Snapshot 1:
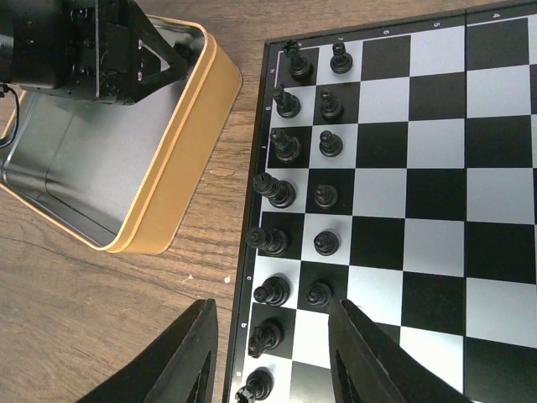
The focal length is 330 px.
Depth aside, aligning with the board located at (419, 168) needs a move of 3.6 inches to the right and 0.2 inches up.
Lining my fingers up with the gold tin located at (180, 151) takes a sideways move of 2.7 inches to the left.
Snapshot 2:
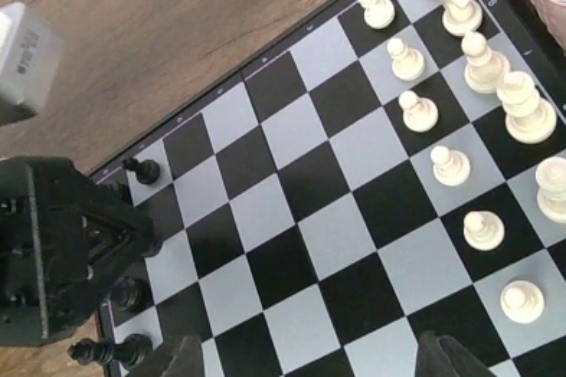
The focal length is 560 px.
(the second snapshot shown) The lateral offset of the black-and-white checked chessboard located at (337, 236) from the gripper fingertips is 0.6 inches to the right.
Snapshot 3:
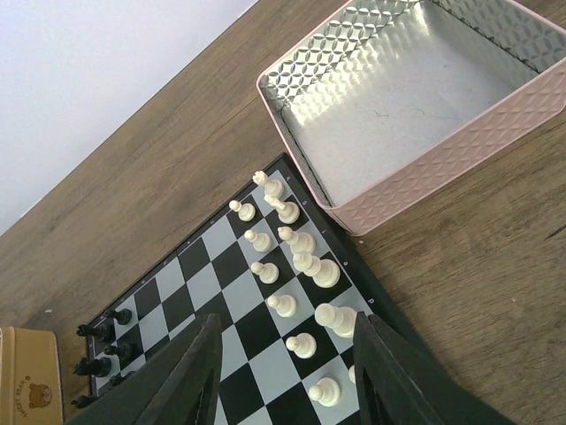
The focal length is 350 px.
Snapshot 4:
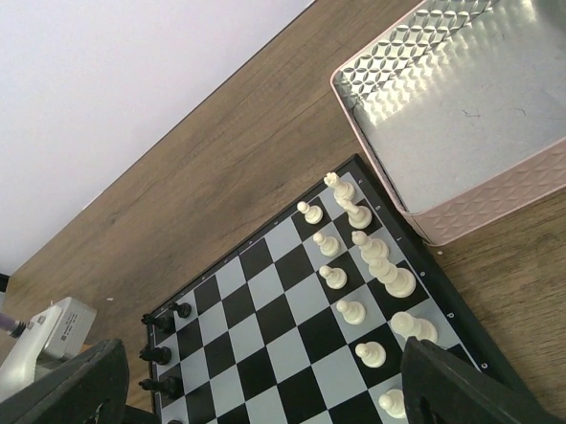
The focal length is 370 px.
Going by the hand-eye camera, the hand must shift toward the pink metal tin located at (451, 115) up.
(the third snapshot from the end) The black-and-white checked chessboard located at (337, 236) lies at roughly 10.4 inches from the camera.
